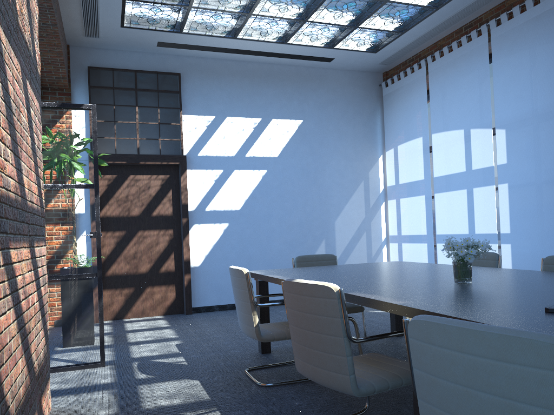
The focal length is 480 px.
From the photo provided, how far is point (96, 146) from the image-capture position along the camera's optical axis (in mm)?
4496

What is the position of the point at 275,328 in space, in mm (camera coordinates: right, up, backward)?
(-15, -832, -3921)

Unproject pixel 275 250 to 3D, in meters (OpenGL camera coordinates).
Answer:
(-0.03, -0.39, -7.87)

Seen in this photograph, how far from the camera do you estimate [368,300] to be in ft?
8.42

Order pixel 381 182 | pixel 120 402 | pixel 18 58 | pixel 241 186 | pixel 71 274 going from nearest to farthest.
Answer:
1. pixel 18 58
2. pixel 120 402
3. pixel 71 274
4. pixel 241 186
5. pixel 381 182

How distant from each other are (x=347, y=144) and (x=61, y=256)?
17.6 ft

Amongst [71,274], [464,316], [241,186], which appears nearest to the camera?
[464,316]

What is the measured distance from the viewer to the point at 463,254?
2.97m

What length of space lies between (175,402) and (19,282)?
60.7 inches

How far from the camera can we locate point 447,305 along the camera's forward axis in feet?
7.34

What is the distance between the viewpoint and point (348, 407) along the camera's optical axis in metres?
3.19

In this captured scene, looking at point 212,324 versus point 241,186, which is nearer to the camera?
point 212,324

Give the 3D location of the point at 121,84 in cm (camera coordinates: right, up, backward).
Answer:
(-229, 210, -709)

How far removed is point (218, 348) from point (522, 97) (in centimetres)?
457

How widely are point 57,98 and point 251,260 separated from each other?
12.2ft

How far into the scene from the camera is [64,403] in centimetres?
349

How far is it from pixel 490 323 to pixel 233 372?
278 cm

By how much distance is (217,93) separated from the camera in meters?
7.62

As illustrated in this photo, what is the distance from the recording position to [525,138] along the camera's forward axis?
5.68 meters

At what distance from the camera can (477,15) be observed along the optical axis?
645 cm

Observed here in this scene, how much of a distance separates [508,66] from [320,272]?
3.74m

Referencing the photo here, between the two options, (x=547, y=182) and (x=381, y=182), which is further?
(x=381, y=182)

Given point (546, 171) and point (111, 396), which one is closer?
point (111, 396)
